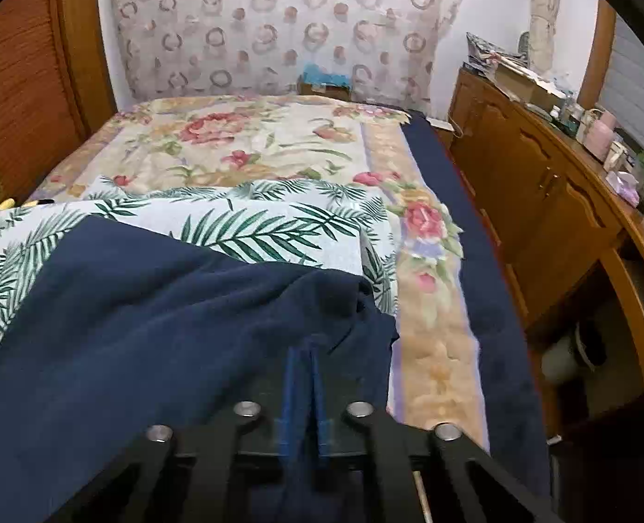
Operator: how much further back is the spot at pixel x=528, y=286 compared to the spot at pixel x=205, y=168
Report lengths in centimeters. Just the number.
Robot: 16.2
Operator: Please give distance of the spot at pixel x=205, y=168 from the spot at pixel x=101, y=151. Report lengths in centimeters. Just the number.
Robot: 51.7
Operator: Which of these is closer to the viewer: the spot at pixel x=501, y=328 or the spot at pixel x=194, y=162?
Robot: spot at pixel x=501, y=328
